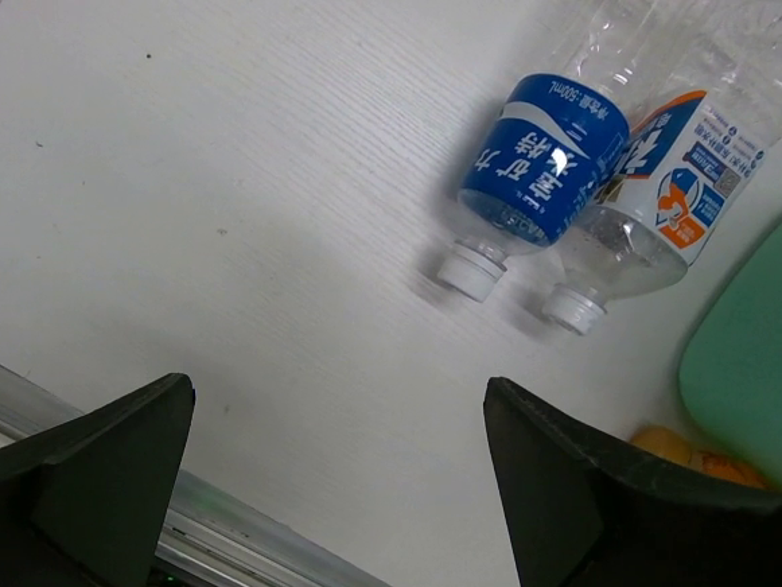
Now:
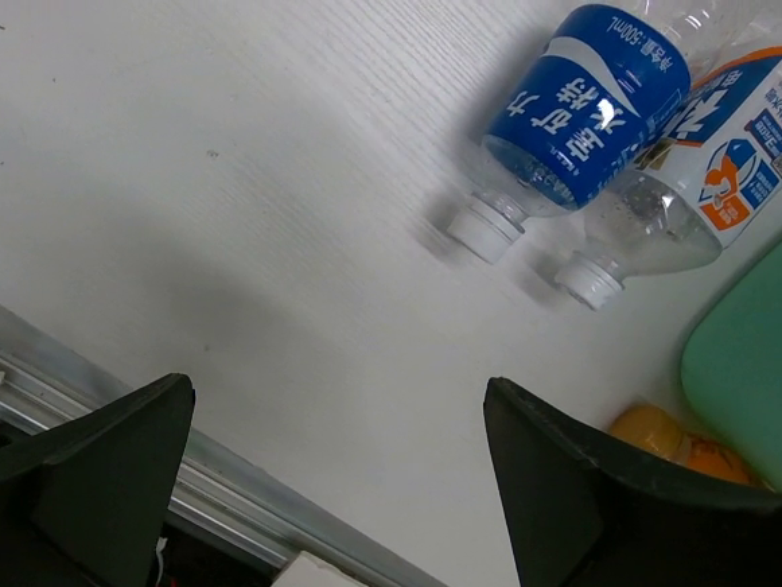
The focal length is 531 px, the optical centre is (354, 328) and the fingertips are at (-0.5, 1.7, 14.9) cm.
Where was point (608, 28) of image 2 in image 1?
[550, 90]
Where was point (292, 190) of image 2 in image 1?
[294, 256]
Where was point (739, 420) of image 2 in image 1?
[741, 427]
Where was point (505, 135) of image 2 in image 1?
[476, 186]
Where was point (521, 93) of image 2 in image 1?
[485, 151]
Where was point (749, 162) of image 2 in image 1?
[693, 186]
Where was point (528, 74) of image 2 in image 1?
[489, 135]
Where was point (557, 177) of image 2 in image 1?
[527, 216]
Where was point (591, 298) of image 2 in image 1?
[577, 323]
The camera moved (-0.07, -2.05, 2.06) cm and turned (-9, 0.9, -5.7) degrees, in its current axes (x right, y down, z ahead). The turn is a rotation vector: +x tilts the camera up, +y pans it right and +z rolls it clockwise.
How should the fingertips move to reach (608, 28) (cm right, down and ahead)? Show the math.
Same point in image 1: (550, 90)
Lens distortion: small, but the shift is too small to rely on once the turn is undone
Depth by eye ~ 21.3 cm
Right of the camera ~ 10.4 cm
Down from the camera ~ -12.2 cm
From the fingertips = (right, down, depth) - fingertips = (10.4, -12.2, 21.3) - (-0.5, 1.7, 14.9) = (10.9, -13.9, 6.4) cm
Between the fingers? no
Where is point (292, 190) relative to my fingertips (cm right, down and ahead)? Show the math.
Same point in image 1: (294, 256)
Lens distortion: small
Corrected for the turn = (294, 256) rotated by (9, -0.9, 5.7) degrees = (295, 162)
Disparity in y = 162 - 190 = -28 px
Pixels from centre = 162 - 328 = -166 px
Depth = (focal length * move down - pixels from centre * move ahead) / disparity = (531 * (-2.05) - (-166) * 2.06) / (-28) = (-1088.55 - (-341.96)) / (-28) = -746.59 / (-28) = 26.7 cm
Right of the camera = (x - centre x) * depth / focal length = (292 - 354) * 26.7 / 531 = -3.1 cm
Down from the camera = (y - centre y) * depth / focal length = (190 - 328) * 26.7 / 531 = -6.9 cm
From the fingertips = (right, down, depth) - fingertips = (-3.1, -6.9, 26.7) - (-0.5, 1.7, 14.9) = (-2.6, -8.6, 11.8) cm
Between the fingers? no
